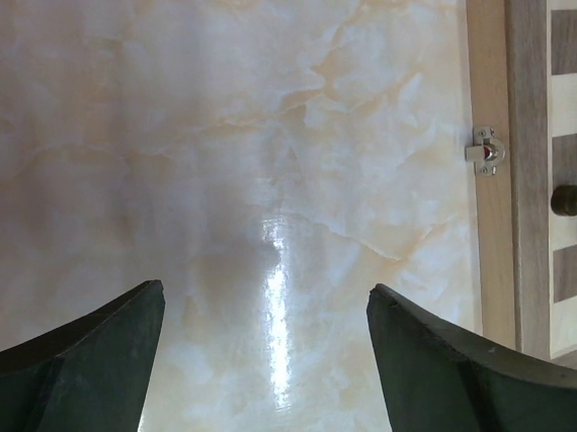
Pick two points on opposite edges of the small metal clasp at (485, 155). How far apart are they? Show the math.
Real size ~ 2.6 cm
Edge pixels: (485, 126), (485, 175)
Apparent size = 175 - 126 = 49 px
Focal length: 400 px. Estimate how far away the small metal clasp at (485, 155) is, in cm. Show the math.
Distance from the camera = focal length * real size / apparent size = 400 * 2.6 / 49 = 21.2 cm
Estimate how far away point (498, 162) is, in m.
0.204
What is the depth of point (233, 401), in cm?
19.2
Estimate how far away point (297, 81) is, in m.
0.181
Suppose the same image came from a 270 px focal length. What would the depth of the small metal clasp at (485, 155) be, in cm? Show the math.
Distance from the camera = focal length * real size / apparent size = 270 * 2.6 / 49 = 14.3 cm
